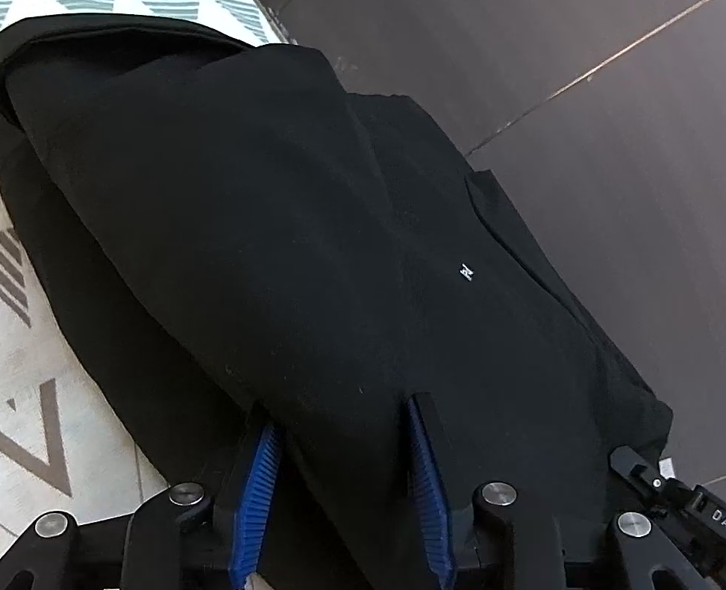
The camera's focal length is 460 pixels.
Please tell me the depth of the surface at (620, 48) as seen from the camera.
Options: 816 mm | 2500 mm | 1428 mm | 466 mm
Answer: 816 mm
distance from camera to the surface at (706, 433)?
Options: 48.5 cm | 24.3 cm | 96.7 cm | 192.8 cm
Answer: 96.7 cm
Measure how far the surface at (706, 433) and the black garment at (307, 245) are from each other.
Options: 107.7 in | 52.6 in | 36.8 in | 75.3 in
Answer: 52.6 in
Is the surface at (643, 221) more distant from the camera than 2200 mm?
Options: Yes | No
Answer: No
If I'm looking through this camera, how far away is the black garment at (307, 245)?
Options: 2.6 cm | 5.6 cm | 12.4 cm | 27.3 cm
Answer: 12.4 cm
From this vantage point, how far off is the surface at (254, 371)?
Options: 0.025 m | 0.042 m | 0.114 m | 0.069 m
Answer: 0.114 m
